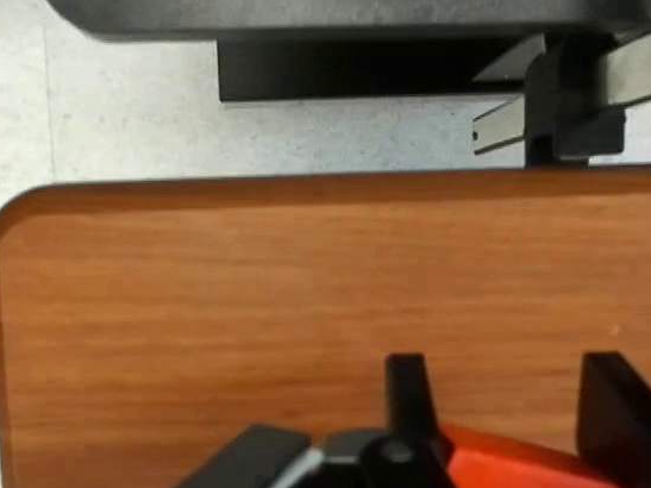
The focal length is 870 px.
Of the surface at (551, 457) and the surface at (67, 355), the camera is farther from the surface at (67, 355).
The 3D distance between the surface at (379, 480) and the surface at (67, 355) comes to 0.128 m.
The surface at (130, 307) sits 0.221 m from the camera.
